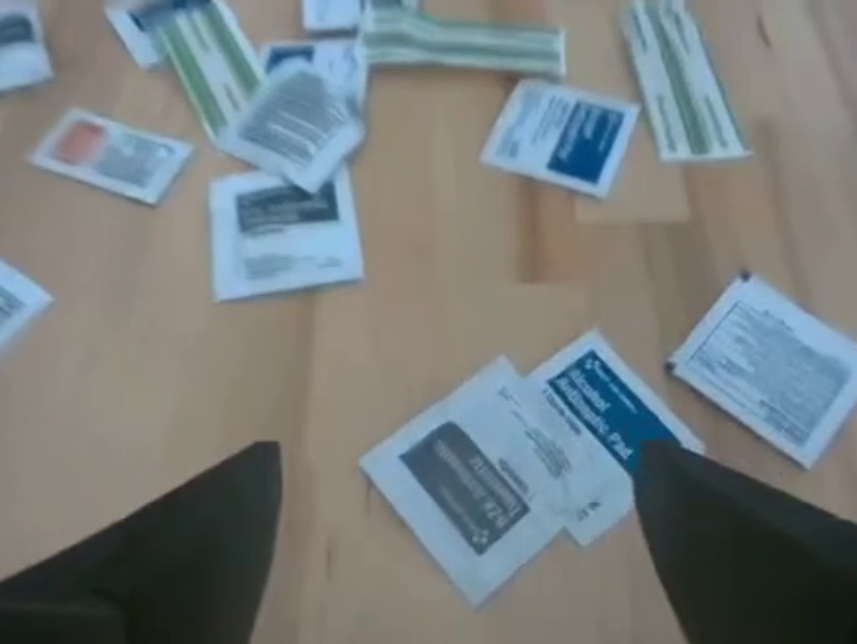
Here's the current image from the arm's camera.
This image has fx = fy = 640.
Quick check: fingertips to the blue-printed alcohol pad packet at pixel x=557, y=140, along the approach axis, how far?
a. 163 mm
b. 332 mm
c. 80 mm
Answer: a
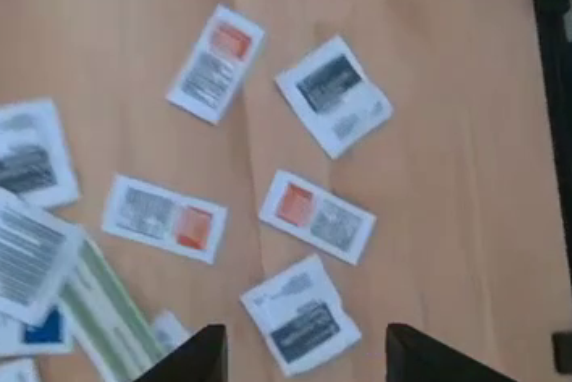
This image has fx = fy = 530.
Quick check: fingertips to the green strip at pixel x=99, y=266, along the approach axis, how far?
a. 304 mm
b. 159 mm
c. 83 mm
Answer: b
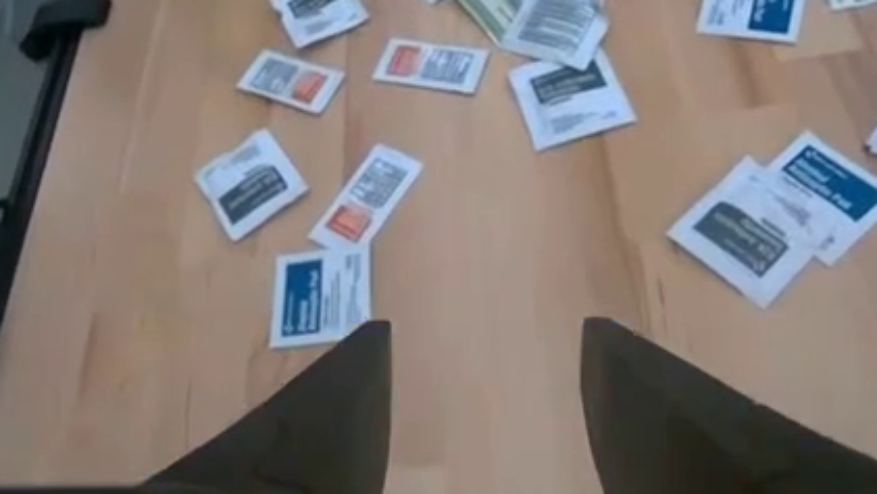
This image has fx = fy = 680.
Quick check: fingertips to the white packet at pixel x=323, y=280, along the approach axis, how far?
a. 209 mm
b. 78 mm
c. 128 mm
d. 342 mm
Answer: a
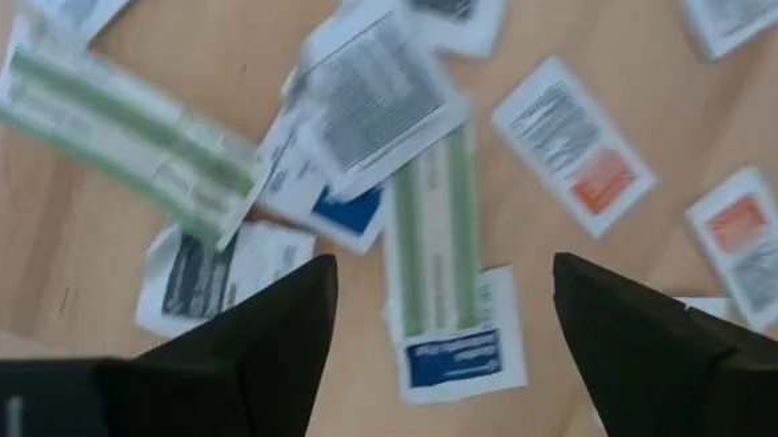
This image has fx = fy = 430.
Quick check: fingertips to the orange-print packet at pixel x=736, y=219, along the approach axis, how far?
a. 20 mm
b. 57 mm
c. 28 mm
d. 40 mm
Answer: b
